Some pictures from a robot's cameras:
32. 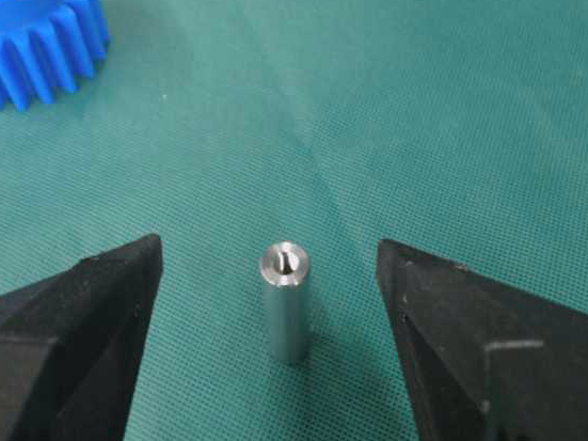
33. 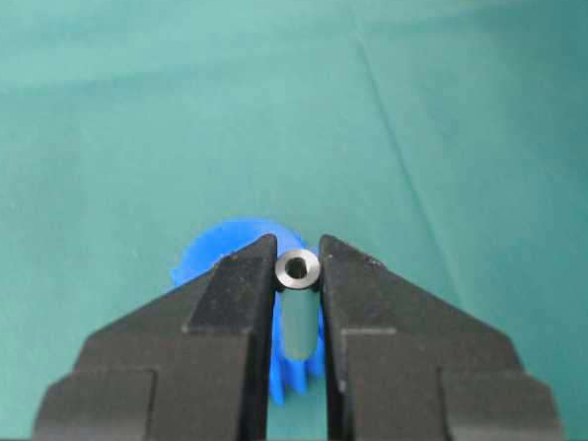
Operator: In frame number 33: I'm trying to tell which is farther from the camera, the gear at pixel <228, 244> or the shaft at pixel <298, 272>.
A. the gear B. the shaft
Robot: A
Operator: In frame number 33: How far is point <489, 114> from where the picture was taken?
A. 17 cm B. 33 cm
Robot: B
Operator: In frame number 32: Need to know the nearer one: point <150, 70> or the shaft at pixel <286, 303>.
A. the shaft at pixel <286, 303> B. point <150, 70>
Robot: A
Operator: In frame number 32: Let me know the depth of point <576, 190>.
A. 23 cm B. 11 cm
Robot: A
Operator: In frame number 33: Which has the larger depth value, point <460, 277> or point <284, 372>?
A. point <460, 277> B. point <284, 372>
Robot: A
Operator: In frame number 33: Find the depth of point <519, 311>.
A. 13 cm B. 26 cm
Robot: B
